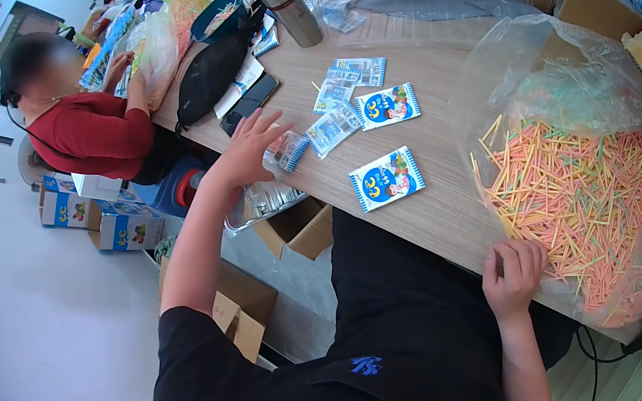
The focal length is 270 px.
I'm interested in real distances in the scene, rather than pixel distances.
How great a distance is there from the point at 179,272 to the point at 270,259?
0.856 meters

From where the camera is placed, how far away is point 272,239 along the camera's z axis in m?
0.918

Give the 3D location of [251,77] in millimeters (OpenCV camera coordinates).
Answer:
(-164, -284, 563)

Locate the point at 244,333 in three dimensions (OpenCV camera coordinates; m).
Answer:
(-0.297, 0.490, 0.894)

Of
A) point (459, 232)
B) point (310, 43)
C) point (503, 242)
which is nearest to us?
point (503, 242)

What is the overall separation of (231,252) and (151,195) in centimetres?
48.5

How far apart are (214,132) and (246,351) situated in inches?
31.55

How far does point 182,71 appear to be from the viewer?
717 millimetres

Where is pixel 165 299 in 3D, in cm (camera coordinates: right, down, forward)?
(-23.3, 14.0, 33.1)

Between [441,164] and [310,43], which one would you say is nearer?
[441,164]

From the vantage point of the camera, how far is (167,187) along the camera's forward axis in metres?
0.895

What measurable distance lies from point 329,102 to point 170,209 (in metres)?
0.795

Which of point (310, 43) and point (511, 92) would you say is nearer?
point (511, 92)

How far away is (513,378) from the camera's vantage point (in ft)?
0.846

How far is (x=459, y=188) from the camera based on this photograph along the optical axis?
38.2 centimetres

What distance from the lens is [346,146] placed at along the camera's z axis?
46.4cm

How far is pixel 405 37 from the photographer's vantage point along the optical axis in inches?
16.63

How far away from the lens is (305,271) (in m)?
1.115

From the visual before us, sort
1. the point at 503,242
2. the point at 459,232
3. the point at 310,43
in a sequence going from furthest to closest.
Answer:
the point at 310,43, the point at 459,232, the point at 503,242

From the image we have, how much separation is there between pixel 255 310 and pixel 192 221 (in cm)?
94.2

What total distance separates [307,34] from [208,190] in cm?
39.2

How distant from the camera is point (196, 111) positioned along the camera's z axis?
583 millimetres
